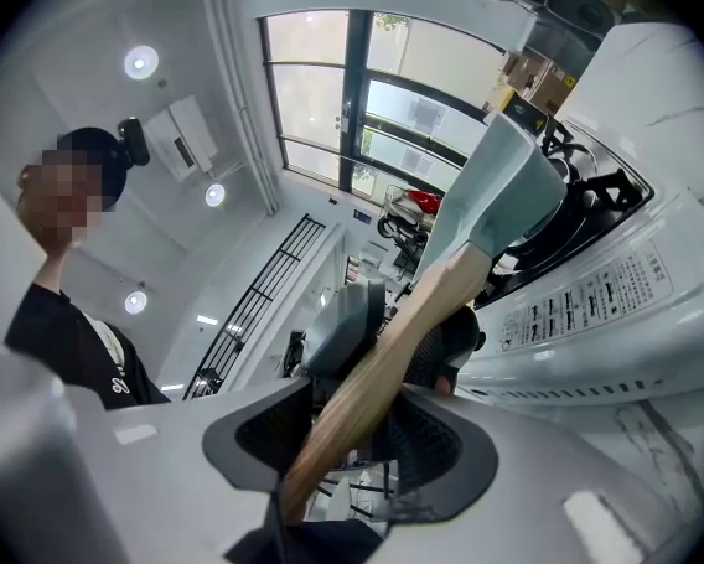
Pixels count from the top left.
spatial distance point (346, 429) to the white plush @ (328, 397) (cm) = Not found
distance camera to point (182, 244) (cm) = 342
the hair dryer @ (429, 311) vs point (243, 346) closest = No hair dryer visible
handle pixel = (386, 361)
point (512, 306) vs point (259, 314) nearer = point (512, 306)
